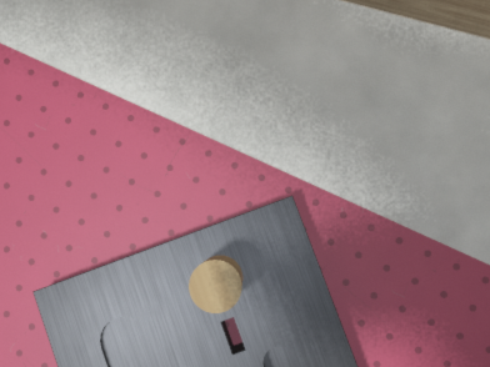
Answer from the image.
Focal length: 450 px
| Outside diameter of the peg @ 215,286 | 2.9cm |
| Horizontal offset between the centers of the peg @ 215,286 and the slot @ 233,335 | 3.7cm |
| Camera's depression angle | 84 deg |
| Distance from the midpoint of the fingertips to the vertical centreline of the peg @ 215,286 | 2.1cm |
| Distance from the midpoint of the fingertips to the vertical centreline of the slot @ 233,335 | 2.0cm |
